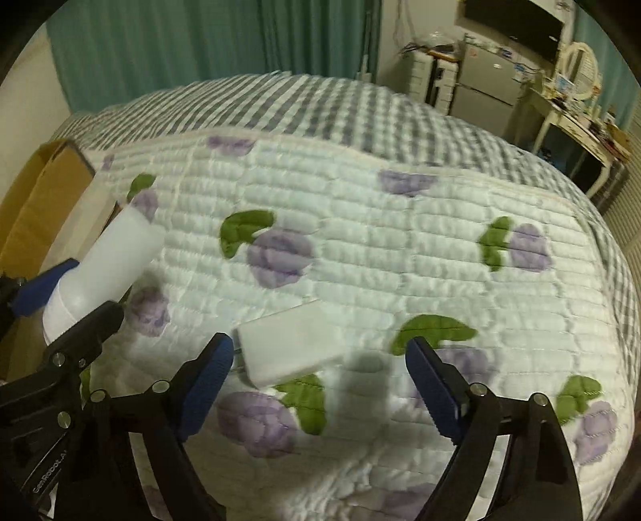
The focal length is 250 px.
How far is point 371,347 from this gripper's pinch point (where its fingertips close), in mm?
36

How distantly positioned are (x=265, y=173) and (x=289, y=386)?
0.475ft

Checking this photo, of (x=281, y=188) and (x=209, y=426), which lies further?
(x=281, y=188)

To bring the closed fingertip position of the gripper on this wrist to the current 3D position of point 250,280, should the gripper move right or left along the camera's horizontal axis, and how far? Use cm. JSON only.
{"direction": "left", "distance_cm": 5.0}

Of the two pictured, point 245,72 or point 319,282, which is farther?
point 245,72

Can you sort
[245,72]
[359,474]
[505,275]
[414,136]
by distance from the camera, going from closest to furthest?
[359,474]
[505,275]
[414,136]
[245,72]

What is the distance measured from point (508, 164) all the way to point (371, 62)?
1.815 metres

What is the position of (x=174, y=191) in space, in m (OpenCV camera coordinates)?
(-0.122, -0.065, 0.175)

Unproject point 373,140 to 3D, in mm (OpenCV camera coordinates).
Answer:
(46, -111, 190)

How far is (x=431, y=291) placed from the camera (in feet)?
0.505

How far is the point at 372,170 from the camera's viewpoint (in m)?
0.175

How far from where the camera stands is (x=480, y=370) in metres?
0.106

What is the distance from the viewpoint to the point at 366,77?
1.456 metres

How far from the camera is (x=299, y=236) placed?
0.169m

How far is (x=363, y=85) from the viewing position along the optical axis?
0.253 meters

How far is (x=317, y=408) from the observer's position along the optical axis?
0.127m

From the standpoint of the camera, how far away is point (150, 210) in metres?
0.178

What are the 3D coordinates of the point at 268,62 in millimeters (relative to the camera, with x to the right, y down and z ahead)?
(-422, -1706, 1485)

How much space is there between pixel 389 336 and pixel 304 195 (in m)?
0.110

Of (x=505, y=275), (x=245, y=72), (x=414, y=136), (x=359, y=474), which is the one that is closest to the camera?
(x=359, y=474)

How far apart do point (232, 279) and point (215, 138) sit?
0.116 metres

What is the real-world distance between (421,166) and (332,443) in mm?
206

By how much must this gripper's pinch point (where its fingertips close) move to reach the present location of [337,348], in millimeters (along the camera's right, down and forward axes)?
(9, 6, 0)

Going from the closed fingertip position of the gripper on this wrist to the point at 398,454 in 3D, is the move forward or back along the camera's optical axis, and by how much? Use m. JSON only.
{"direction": "back", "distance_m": 0.027}

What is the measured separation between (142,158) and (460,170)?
307 millimetres

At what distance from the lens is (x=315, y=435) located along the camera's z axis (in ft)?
0.386

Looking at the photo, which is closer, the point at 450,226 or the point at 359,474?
the point at 359,474
